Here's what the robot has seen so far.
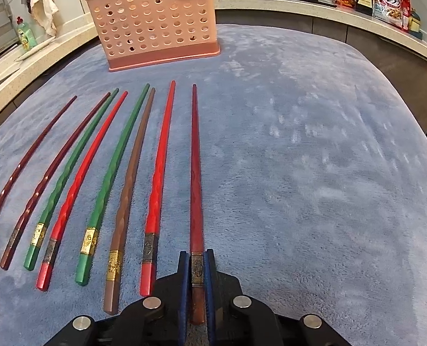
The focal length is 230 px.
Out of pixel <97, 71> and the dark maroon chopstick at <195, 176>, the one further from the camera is pixel <97, 71>.
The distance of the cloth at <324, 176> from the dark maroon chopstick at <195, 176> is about 9.7cm.
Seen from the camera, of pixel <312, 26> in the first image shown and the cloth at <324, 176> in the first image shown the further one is pixel <312, 26> in the first image shown.
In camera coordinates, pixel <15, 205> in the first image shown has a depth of 16.2cm.
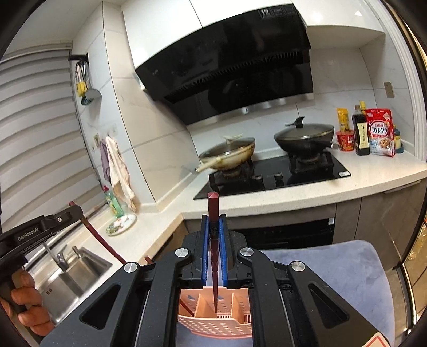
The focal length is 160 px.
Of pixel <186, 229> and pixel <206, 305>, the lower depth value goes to pixel <206, 305>.
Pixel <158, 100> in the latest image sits 93.5cm from the camera.
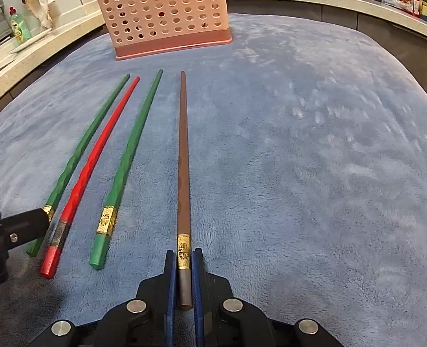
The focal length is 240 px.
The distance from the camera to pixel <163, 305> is 7.2cm.
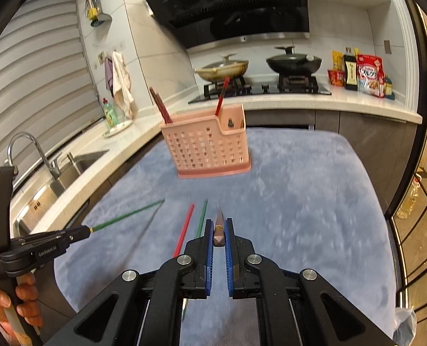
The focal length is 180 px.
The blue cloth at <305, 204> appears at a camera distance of 29.8cm.
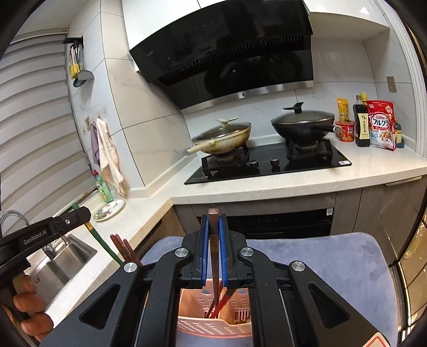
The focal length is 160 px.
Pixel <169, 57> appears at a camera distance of 65.3cm.
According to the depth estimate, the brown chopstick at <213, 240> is 11.4cm from the camera.
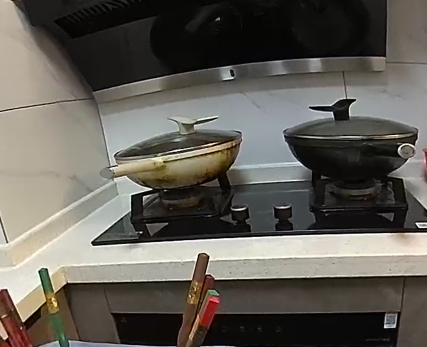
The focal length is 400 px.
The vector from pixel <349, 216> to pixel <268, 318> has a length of 29.0cm.
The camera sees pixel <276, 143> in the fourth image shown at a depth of 49.5cm.
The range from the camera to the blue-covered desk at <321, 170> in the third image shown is 15.2cm.
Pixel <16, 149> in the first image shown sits 22.5cm from the camera.
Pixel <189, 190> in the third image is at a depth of 15.2cm.
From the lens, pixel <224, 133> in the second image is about 115.2cm away.
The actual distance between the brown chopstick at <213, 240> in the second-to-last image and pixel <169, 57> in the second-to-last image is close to 88.9cm.
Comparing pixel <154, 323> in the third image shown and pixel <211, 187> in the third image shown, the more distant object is pixel <211, 187> in the third image shown.
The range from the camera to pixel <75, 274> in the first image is 11.9cm.
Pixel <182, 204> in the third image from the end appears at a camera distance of 37.3cm.
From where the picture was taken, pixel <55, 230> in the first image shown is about 13.7cm away.
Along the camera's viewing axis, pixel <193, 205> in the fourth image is 36.2cm out.
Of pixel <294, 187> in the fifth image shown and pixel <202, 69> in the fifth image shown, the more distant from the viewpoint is pixel <202, 69> in the fifth image shown.
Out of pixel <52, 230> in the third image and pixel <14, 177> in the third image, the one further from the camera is pixel <14, 177> in the third image.
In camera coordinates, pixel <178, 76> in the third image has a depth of 26.4cm.
